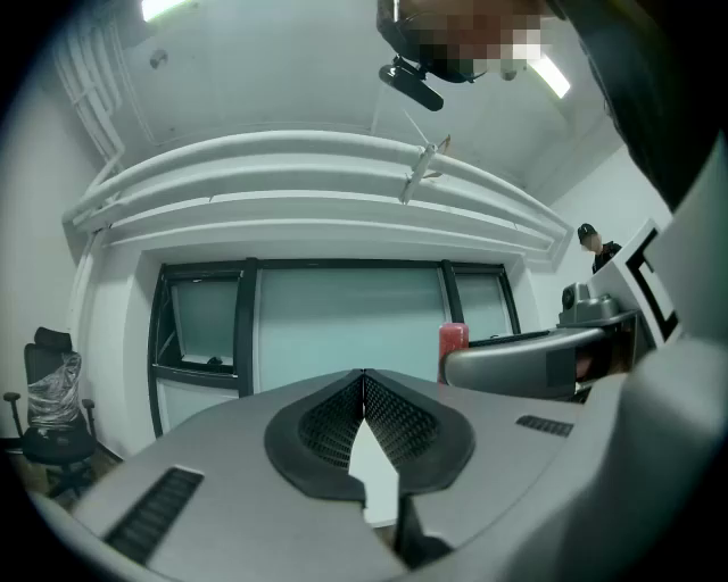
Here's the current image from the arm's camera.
the surface at (241, 323) distance from viewpoint ... 1003 millimeters
closest to lens, the surface at (422, 288) or the surface at (360, 226) ... the surface at (360, 226)
d(the surface at (422, 288), the surface at (256, 316)) ... 1334 millimeters
distance from camera to the surface at (288, 335) ... 1133 millimeters
straight-line distance the surface at (209, 272) to the surface at (241, 323) ... 529 millimeters
